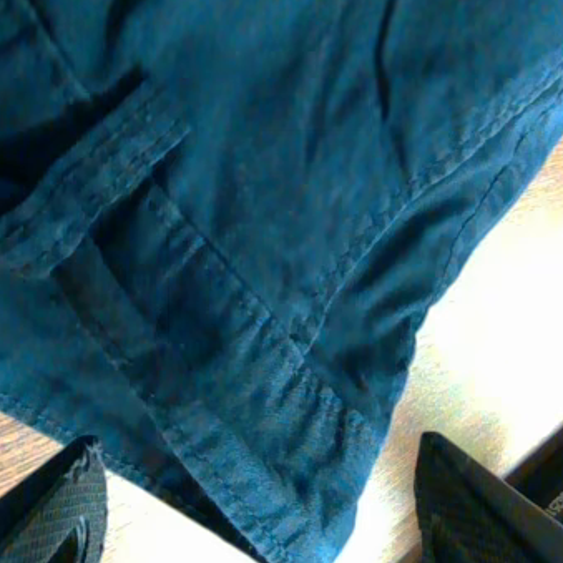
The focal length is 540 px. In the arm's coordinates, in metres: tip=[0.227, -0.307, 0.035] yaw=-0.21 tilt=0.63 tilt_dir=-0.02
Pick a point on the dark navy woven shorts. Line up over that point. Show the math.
Dark navy woven shorts: pixel (228, 170)
Where the gripper would land: (241, 446)
Error right in the picture ≈ 0.012 m (as if seen from straight overhead; perspective puts the point's pixel left of the landing spot)
Error up in the picture ≈ 0.046 m
Picture right, in the arm's axes = (cos(yaw), sin(yaw)) = (cos(-0.21), sin(-0.21)) = (0.978, -0.208)
Picture up, in the arm's axes = (-sin(yaw), cos(yaw)) = (0.208, 0.978)
Move = error right × picture right + error up × picture up = 0.012 × (0.978, -0.208) + 0.046 × (0.208, 0.978) = (0.021, 0.042) m
New position = tip + move = (0.227, -0.307) + (0.021, 0.042) = (0.248, -0.265) m
Length of the move = √(0.021² + 0.042²) = 0.047 m
Lined up to begin with (within 0.02 m)? 0.047 ≥ 0.02, so no
